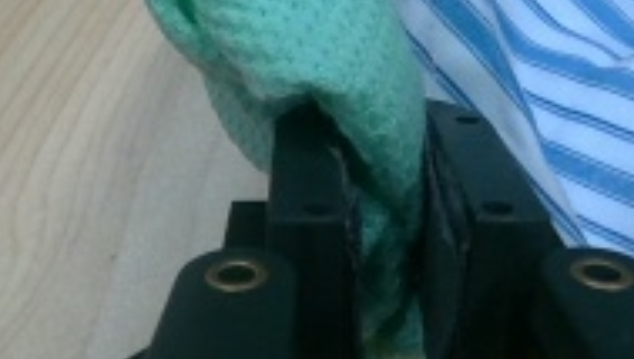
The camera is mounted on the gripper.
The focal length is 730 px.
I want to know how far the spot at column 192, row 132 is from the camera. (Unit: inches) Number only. 7.0
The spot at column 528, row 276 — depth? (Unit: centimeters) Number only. 7.5
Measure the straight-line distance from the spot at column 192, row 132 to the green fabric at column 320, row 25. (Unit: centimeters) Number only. 9.8
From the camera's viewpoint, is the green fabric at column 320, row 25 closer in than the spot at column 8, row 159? yes
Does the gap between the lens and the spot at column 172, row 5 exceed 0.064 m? yes
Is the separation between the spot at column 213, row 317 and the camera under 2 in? no
